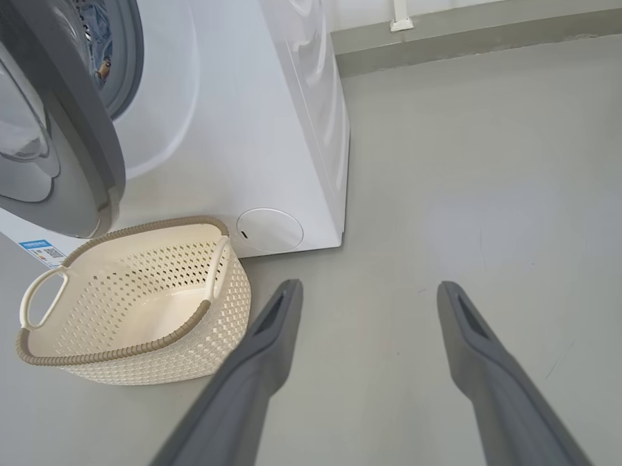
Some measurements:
- the big white front-loading washing machine seen at <276, 125> distance to camera: 16.3 in
